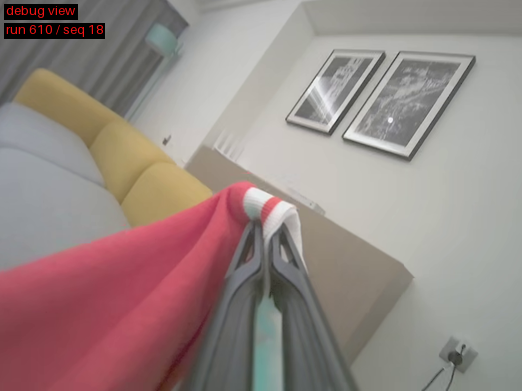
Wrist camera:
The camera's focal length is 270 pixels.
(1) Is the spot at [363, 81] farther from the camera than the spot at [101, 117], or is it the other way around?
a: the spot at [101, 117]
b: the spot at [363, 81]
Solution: a
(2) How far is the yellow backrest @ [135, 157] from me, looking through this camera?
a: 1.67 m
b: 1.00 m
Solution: a
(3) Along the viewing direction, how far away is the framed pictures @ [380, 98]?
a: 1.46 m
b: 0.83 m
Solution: a
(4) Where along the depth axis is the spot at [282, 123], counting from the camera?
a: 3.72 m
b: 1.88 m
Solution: b
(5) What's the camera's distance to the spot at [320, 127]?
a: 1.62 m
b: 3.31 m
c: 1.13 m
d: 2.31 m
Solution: a
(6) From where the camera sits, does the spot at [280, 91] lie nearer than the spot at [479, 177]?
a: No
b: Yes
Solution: a
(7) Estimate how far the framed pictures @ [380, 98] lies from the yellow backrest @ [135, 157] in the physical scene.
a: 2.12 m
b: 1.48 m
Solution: b
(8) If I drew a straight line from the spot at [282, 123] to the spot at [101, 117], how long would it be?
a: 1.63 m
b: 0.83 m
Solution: a
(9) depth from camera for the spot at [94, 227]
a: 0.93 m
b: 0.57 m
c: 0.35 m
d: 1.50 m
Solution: a
